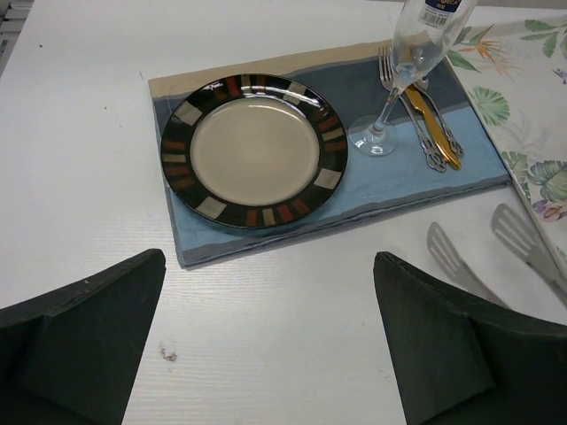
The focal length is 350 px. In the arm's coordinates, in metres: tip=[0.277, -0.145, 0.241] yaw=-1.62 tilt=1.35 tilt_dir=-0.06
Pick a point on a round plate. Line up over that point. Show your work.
Round plate: pixel (254, 152)
Spot straight below the gripper: (258, 334)
Offset right in the image: about -0.012 m
Offset up in the image: about 0.209 m
Image right, in the arm's axes = (cos(yaw), sin(yaw)) = (cos(-1.62), sin(-1.62)) = (-0.049, -0.999)
Image up, in the arm's axes = (-sin(yaw), cos(yaw)) = (0.999, -0.049)
Move = offset right * image right + offset up * image up = -0.012 * (-0.049, -0.999) + 0.209 * (0.999, -0.049) = (0.209, 0.002) m
Target = tip + move = (0.277, -0.145) + (0.209, 0.002) = (0.486, -0.143) m
Length of the move = sqrt(0.209^2 + 0.002^2) = 0.209 m
Lined up before moving (within 0.02 m)? 0.209 >= 0.02, so no
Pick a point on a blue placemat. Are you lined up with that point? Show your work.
Blue placemat: pixel (378, 186)
Spot straight below the gripper: (258, 334)
Offset right in the image: about 0.137 m
Offset up in the image: about 0.169 m
Image right, in the arm's axes = (cos(yaw), sin(yaw)) = (cos(-1.62), sin(-1.62)) = (-0.049, -0.999)
Image up, in the arm's axes = (-sin(yaw), cos(yaw)) = (0.999, -0.049)
Move = offset right * image right + offset up * image up = 0.137 * (-0.049, -0.999) + 0.169 * (0.999, -0.049) = (0.162, -0.145) m
Target = tip + move = (0.277, -0.145) + (0.162, -0.145) = (0.439, -0.290) m
Length of the move = sqrt(0.162^2 + (-0.145)^2) = 0.217 m
Lined up (within 0.02 m)? 0.217 >= 0.02, so no
